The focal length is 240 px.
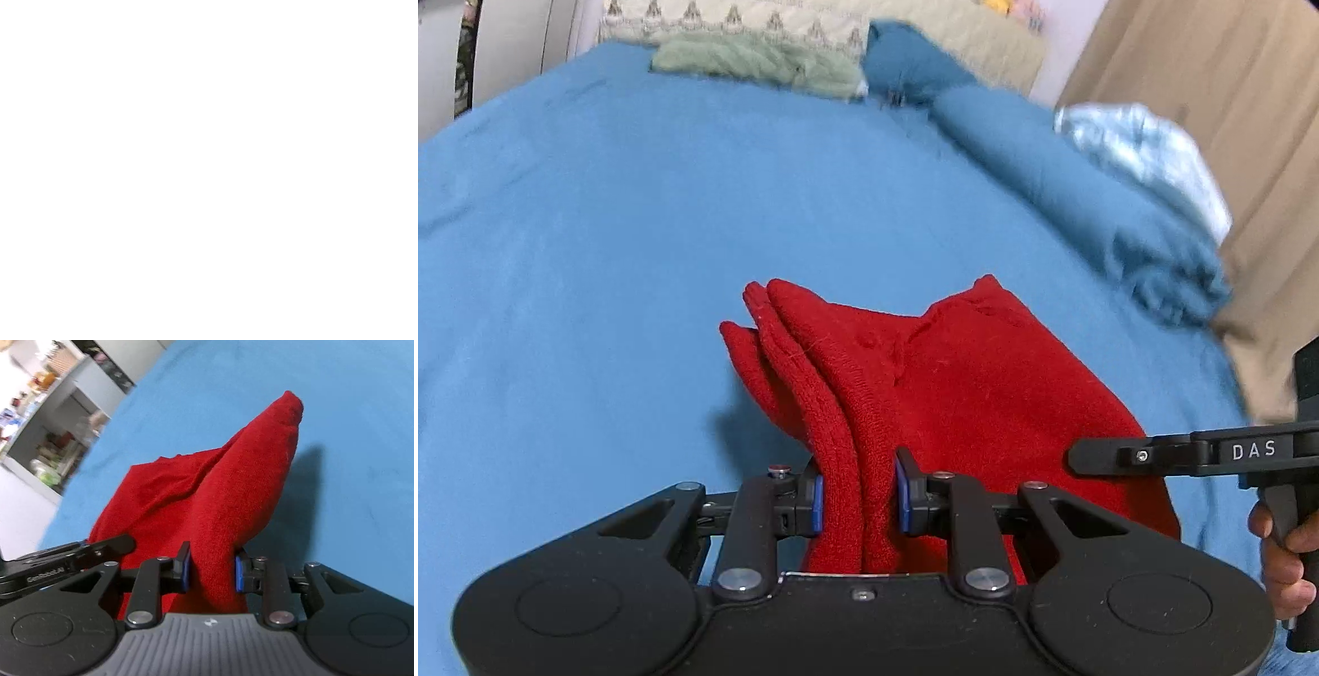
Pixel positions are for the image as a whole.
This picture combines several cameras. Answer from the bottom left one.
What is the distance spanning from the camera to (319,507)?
22.6 cm

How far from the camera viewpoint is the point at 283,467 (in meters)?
0.145

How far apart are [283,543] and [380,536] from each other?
0.098 m

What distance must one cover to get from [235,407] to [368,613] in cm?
42.5

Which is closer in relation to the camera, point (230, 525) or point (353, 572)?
point (230, 525)

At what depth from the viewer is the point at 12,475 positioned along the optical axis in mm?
1030

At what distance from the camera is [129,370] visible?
3.911 ft

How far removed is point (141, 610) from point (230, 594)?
61 millimetres

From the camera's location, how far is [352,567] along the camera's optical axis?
17.7cm

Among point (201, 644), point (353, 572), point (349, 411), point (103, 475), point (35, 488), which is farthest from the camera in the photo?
point (35, 488)

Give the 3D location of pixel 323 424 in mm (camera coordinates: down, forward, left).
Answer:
(-112, 282, -159)

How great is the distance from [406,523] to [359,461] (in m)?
0.092

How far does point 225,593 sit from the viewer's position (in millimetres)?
113

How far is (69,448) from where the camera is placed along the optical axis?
1.129 meters

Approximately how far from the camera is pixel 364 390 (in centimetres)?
26.9

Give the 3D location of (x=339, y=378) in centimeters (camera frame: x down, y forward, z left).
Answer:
(-21.7, 31.4, -22.5)

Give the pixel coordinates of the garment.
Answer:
(207, 498)
